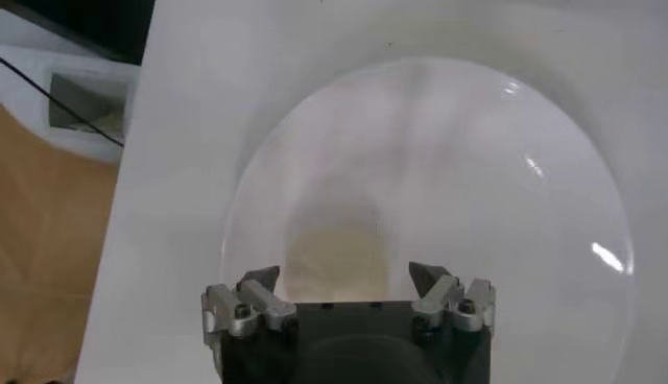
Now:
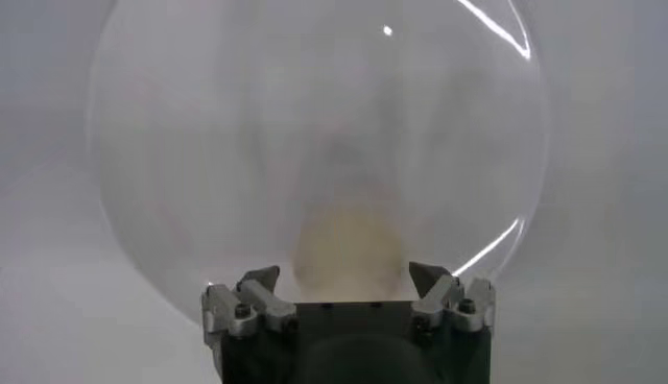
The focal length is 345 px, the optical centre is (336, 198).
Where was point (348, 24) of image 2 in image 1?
[455, 166]
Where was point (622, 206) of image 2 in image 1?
out of view
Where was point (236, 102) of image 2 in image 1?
[349, 221]
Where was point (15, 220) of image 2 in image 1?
[132, 298]
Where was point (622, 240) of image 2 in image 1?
out of view
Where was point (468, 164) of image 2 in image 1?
[548, 303]
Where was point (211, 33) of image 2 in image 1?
[338, 160]
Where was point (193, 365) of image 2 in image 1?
out of view
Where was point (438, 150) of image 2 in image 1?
[522, 287]
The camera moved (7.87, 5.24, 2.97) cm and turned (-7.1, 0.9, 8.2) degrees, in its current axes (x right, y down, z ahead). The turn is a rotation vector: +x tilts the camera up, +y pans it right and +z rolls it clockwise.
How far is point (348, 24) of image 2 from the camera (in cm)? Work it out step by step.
Same point in image 1: (455, 166)
Lens distortion: small
Without the rotation = (455, 166) rotated by (7.1, -0.9, -8.2) degrees = (443, 106)
Parallax in x = 443 - 348 = 95 px
Pixels from centre = 443 - 336 = 107 px
Depth = (focal length × move right - pixels from centre × move ahead) / parallax = (345 × 7.87 - 107 × 2.97) / 95 = (2715.15 - 317.79) / 95 = 2397.36 / 95 = 25.2 cm
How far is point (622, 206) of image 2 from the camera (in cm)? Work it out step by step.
Same point in image 1: out of view, so can't triangulate
Estimated depth ≈ 28.2 cm
